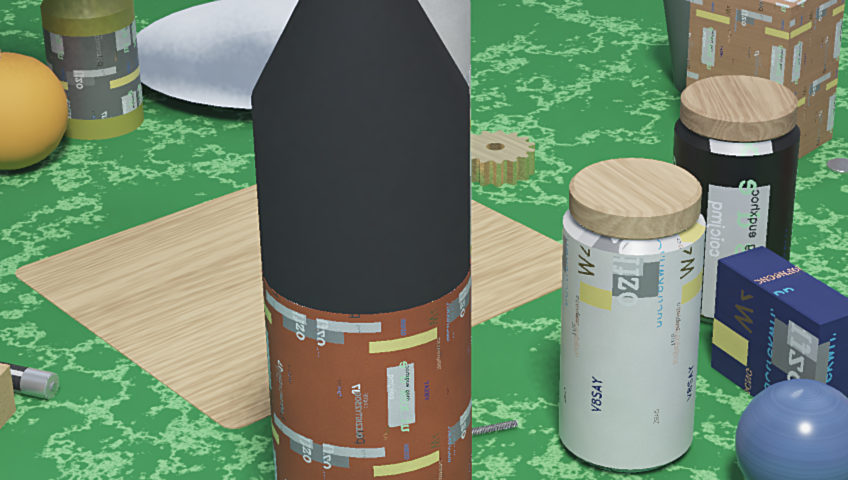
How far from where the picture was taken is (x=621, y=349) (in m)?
0.87

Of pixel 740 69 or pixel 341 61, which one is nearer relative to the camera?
pixel 341 61

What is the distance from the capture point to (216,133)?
1.28m

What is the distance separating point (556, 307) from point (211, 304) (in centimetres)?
19.8

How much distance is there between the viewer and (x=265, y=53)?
1408 mm

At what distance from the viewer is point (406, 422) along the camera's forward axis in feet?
2.52

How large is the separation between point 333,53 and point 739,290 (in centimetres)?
33.3

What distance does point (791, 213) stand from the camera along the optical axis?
101.9 cm

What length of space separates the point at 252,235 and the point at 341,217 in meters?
0.43

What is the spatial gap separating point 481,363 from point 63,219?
317mm

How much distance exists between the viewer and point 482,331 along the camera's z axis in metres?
1.04

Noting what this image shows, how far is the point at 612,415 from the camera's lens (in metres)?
0.89

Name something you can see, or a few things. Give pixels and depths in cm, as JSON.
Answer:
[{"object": "box", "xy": [777, 324], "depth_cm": 93.5}, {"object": "jar", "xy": [630, 313], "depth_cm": 86.3}]

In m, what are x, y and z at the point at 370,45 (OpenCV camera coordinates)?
(-0.020, -0.074, 0.705)

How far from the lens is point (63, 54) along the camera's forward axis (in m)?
1.25

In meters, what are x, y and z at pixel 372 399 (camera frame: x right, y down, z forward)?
(-0.021, 0.065, 0.758)

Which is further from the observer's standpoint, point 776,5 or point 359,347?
point 776,5

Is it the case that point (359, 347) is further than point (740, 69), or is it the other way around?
point (740, 69)
